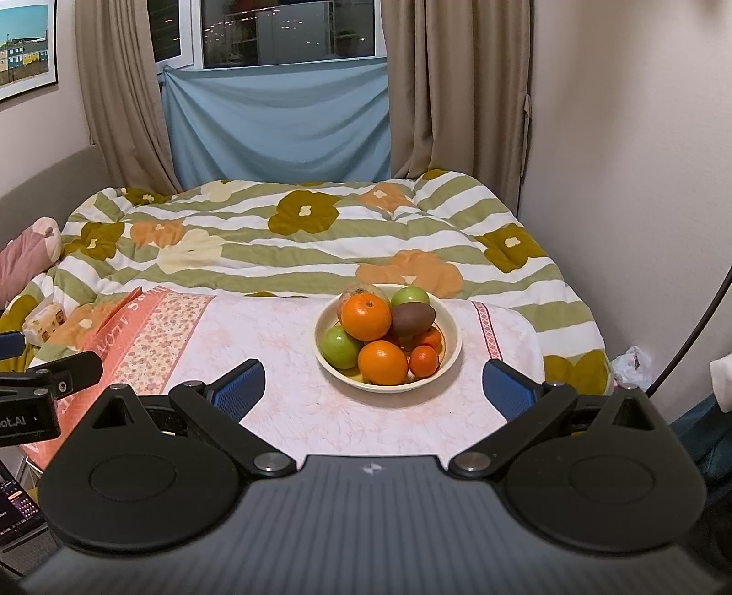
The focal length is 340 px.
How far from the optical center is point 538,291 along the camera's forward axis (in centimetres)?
77.9

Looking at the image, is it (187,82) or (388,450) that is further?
(187,82)

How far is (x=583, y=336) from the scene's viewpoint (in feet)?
2.188

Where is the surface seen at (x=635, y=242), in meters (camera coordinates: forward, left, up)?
(0.764, -0.764, 0.119)

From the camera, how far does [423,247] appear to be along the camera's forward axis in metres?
0.993

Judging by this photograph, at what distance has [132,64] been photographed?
1.050 meters

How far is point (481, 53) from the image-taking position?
115.0 centimetres

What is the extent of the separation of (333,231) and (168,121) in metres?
1.206

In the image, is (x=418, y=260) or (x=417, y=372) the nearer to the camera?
(x=417, y=372)

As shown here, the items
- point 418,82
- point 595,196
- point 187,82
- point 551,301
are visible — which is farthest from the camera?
point 187,82

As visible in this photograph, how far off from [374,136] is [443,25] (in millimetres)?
651

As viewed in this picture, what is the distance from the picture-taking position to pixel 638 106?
631 millimetres

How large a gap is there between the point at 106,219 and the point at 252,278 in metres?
0.830

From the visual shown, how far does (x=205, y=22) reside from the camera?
3.818ft

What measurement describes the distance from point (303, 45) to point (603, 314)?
5.486 ft

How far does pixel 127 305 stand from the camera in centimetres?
51.8

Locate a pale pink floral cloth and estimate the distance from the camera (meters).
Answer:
(284, 347), 0.468 meters

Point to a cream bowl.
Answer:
[451, 361]

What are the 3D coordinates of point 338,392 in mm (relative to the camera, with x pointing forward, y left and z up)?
(407, 39, -134)
